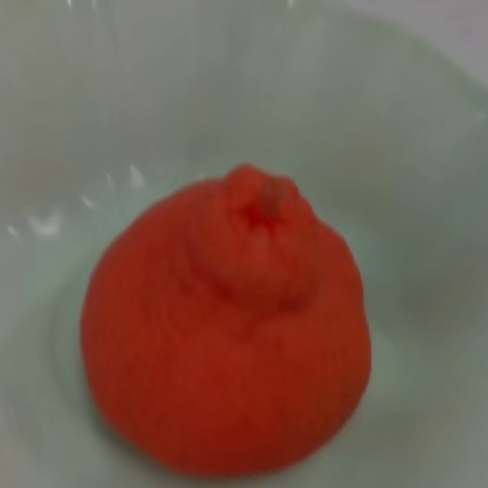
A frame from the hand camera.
Q1. will need to grip the orange, how wide is it
A1. Roughly 8.4cm

Q2. How far are the orange at pixel (x=228, y=339) and the pale green fruit plate at pixel (x=479, y=448) from each other?
A2. Roughly 7.7cm

Q3. Compute the depth of the orange in camera coordinates.
A3. Roughly 21.4cm

